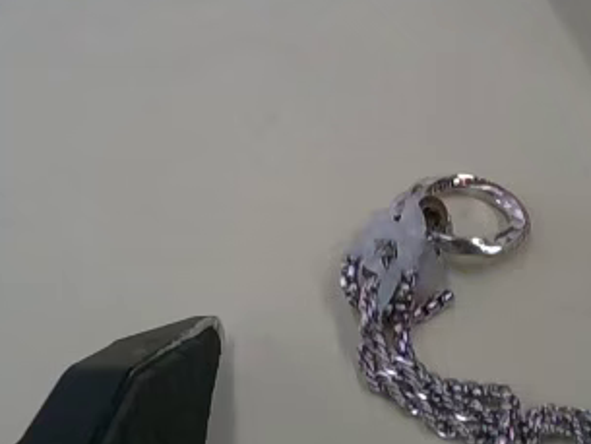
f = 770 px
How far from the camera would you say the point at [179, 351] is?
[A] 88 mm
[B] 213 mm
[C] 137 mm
A
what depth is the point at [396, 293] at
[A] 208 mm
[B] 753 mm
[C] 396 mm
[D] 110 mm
D
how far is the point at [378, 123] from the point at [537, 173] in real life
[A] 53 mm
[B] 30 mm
B
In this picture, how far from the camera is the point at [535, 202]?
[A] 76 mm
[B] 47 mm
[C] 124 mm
C
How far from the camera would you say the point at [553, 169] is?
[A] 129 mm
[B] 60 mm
A
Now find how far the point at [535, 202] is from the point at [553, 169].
9 mm
